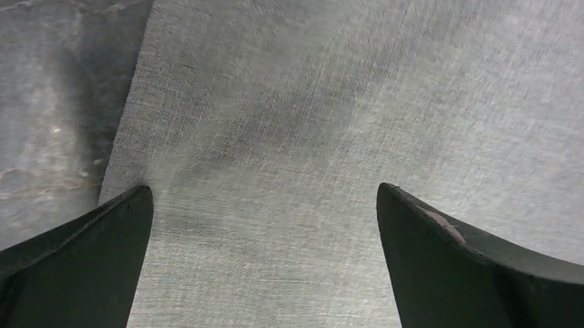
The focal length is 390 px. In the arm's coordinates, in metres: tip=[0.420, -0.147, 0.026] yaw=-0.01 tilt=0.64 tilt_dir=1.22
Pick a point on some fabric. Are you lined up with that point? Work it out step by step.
Fabric: pixel (414, 58)
Going straight down, the gripper lands at: (254, 182)
Offset right in the image ≈ 0.068 m
Offset up in the image ≈ 0.050 m
Image right, in the arm's axes = (cos(yaw), sin(yaw)) = (cos(-0.01), sin(-0.01)) = (1.000, -0.010)
Image up, in the arm's axes = (-sin(yaw), cos(yaw)) = (0.010, 1.000)
Move = offset right * image right + offset up * image up = 0.068 * (1.000, -0.010) + 0.050 * (0.010, 1.000) = (0.069, 0.049) m
New position = tip + move = (0.420, -0.147) + (0.069, 0.049) = (0.489, -0.098) m
Length of the move = sqrt(0.069^2 + 0.049^2) = 0.085 m
Lined up (within 0.02 m)? 0.085 >= 0.02, so no
